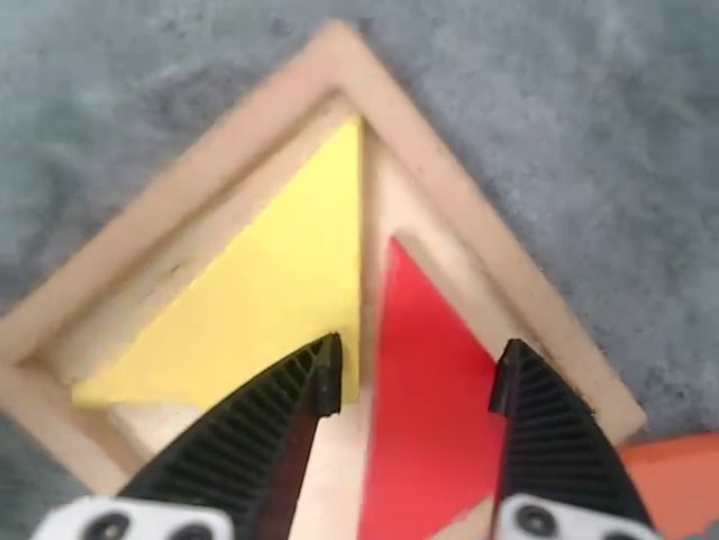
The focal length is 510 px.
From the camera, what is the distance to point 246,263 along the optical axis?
5.19 inches

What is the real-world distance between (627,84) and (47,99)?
0.447 ft

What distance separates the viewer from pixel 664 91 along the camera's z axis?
123mm

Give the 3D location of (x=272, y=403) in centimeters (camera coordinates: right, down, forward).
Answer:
(-1.6, 2.8, 10.2)

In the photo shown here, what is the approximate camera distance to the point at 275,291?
0.132m

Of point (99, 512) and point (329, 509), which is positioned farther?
point (329, 509)

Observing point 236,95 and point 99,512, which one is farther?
point 236,95

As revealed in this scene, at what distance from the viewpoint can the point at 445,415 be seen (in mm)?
136

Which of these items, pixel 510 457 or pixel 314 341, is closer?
pixel 510 457

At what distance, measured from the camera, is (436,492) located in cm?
14.2

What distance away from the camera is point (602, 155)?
4.94 inches

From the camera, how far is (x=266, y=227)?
12.9cm

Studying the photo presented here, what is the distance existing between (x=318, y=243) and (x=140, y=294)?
0.048 m

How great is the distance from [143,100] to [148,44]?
0.013m

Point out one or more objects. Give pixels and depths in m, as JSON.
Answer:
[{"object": "tray", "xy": [472, 191], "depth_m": 0.124}, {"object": "yellow triangle", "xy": [271, 305], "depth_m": 0.132}, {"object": "red triangle", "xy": [421, 372], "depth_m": 0.135}]

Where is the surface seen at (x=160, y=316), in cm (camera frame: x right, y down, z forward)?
(-5.1, 1.4, 13.4)

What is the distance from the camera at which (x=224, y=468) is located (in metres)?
0.086

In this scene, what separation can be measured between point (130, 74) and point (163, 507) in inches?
3.66
